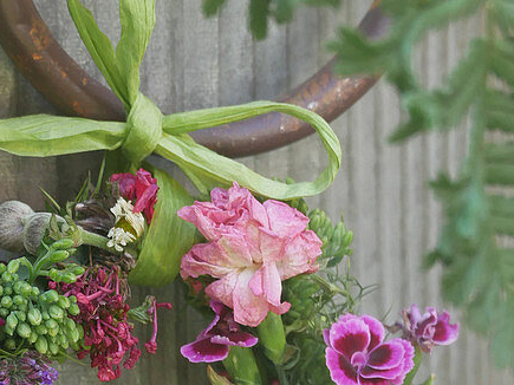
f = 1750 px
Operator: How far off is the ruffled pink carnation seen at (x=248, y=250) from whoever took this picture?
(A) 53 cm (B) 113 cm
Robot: A
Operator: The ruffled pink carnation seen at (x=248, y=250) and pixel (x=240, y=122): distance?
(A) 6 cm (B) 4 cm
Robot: A
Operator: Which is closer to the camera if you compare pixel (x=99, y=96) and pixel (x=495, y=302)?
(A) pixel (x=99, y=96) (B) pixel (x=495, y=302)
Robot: B
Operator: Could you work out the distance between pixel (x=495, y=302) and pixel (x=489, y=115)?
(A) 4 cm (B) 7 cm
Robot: A
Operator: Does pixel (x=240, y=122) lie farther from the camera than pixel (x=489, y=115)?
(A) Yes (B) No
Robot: A
